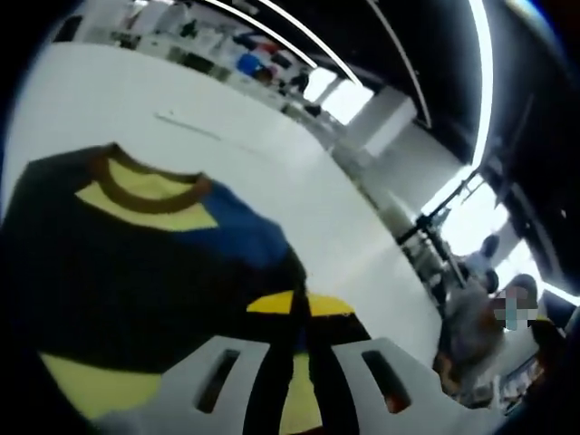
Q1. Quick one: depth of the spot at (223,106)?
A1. Its depth is about 452 millimetres.

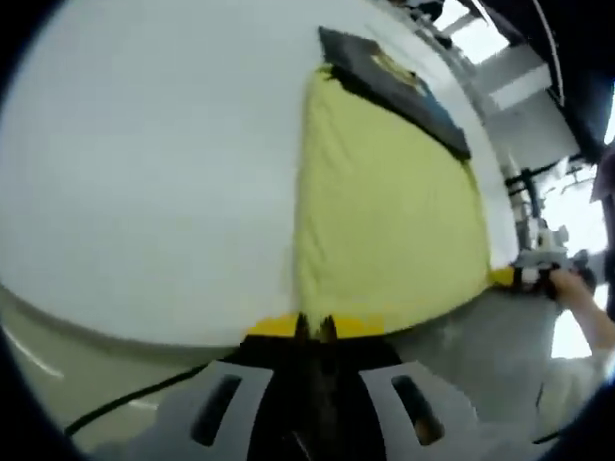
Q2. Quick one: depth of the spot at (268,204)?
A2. Its depth is about 130 millimetres.

